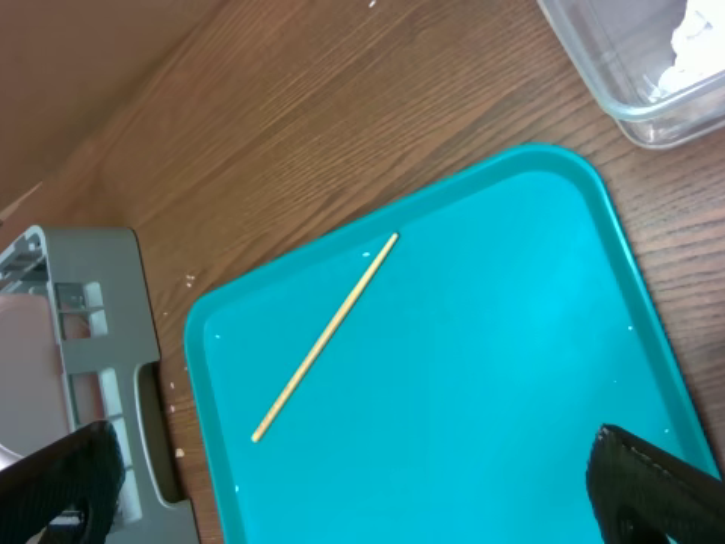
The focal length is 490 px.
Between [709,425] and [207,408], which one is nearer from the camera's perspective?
[709,425]

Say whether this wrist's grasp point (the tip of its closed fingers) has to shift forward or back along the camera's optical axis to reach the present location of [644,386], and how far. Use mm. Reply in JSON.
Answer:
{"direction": "forward", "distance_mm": 198}

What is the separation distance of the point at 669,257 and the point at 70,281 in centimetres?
52.9

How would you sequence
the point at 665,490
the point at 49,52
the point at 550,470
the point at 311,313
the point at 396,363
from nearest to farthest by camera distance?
1. the point at 665,490
2. the point at 550,470
3. the point at 396,363
4. the point at 311,313
5. the point at 49,52

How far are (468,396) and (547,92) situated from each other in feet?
0.707

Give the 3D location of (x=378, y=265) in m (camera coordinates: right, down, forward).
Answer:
(0.013, -0.006, 0.394)

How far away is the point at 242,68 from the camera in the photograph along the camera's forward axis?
0.487 meters

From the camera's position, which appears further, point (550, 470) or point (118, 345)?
point (118, 345)

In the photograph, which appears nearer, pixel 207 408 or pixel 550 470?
pixel 550 470

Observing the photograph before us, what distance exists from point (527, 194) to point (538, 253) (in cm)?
4.0

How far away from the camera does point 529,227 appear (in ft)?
1.085

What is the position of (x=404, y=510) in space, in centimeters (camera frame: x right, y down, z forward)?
(3.2, 18.4, 37.9)

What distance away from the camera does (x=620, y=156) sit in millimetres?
304

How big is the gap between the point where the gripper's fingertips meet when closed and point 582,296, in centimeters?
26.0

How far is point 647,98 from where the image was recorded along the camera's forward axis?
0.290 meters

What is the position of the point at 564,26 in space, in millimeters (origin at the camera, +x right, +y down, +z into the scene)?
(91, -111, 221)

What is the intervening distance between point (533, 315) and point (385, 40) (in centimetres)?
24.7

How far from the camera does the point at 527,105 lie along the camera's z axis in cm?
33.5

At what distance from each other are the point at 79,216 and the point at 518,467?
2.056 ft

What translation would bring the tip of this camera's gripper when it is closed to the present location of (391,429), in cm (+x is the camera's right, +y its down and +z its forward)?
(2.5, 8.9, 29.1)

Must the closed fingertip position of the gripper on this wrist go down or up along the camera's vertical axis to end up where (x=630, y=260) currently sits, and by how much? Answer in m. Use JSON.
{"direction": "up", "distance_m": 0.041}

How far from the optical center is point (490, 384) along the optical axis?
0.344 metres

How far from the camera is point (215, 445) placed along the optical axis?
0.485 m

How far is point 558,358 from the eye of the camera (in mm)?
320

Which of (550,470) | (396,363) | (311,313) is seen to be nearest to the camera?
(550,470)

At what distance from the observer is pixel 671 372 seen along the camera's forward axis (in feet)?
0.903

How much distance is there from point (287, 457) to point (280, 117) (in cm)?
31.4
